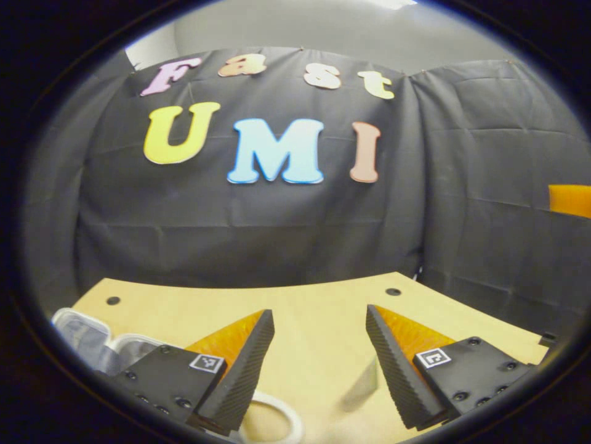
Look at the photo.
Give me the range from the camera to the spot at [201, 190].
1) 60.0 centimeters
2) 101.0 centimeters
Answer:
1
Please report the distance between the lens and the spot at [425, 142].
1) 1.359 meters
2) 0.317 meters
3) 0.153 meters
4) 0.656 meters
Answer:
4
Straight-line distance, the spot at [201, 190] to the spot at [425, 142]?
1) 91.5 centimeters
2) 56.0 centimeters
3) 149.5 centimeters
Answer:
1
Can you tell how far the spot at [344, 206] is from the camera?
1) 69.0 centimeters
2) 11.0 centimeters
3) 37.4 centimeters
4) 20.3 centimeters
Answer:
1
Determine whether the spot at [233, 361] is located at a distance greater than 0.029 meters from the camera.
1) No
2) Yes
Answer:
2
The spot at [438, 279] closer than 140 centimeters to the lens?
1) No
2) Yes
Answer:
2
